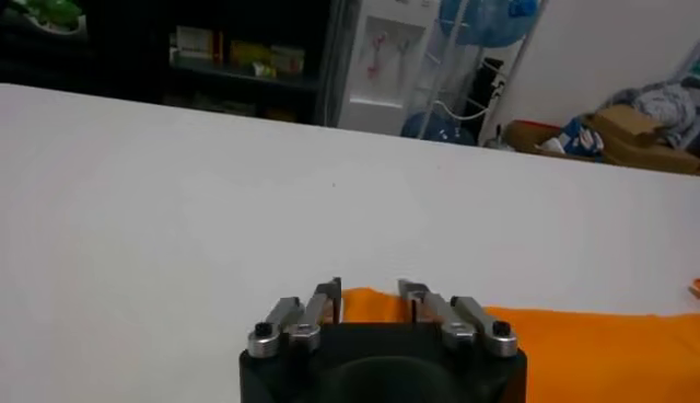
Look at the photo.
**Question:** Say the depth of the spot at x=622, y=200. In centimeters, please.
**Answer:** 43.7

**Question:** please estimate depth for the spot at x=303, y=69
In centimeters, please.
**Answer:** 161.1

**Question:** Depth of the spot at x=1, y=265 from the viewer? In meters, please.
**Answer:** 0.195

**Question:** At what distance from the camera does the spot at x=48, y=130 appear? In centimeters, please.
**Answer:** 30.0

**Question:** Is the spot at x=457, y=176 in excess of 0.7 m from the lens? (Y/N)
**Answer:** N.

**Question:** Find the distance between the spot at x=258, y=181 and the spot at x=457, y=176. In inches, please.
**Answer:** 8.4

